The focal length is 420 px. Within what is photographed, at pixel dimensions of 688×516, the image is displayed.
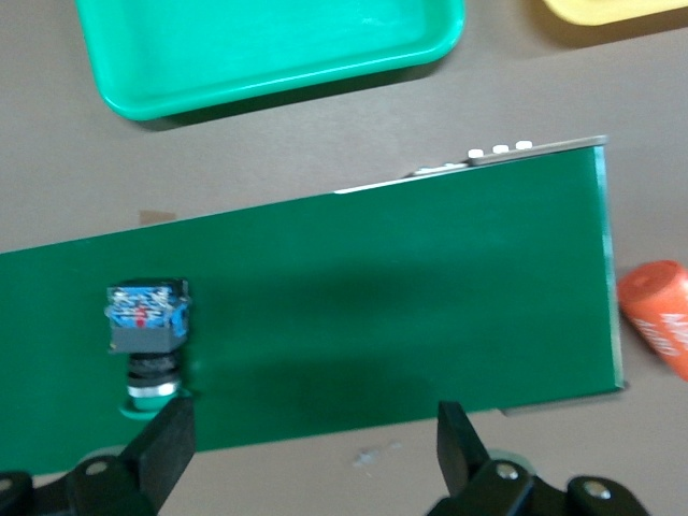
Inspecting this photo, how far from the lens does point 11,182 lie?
322 mm

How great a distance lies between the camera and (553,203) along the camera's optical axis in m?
0.24

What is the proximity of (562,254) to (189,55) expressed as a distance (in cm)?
28.9

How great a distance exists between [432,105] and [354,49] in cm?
6.9

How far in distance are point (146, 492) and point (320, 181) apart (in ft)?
0.78

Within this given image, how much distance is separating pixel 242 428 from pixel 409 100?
25.3 centimetres

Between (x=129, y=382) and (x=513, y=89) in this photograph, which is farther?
(x=513, y=89)

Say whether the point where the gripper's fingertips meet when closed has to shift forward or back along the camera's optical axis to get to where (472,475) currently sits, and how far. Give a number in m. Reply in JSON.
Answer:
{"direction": "back", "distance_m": 0.053}

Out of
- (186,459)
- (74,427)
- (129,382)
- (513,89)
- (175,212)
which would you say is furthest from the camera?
(175,212)

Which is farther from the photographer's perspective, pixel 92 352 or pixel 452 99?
pixel 452 99

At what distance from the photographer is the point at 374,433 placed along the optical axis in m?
0.34

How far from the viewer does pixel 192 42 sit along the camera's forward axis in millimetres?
301

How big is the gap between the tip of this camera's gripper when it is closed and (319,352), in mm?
94

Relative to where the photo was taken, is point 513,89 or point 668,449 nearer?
point 513,89

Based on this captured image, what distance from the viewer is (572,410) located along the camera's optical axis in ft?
1.09

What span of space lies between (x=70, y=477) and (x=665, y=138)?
385mm

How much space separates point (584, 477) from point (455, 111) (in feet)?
0.85

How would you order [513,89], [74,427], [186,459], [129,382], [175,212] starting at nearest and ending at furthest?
[186,459] → [129,382] → [74,427] → [513,89] → [175,212]

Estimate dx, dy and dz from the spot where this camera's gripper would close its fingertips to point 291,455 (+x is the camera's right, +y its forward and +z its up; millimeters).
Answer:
(-35, 183, -104)

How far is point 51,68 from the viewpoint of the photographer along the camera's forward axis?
1.011 feet

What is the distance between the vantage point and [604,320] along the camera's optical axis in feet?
0.83

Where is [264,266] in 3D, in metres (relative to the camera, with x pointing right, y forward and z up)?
(-0.049, 0.251, -0.004)

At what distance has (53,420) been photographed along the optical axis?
0.27 metres

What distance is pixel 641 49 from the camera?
29.0cm

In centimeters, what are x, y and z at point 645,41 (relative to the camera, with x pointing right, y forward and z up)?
(20.9, 28.9, 15.3)

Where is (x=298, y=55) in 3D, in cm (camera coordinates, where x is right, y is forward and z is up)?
(-3.5, 29.9, 14.8)

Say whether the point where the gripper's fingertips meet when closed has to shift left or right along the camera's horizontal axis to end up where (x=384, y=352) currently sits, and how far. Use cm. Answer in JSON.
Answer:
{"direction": "right", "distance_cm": 3.4}
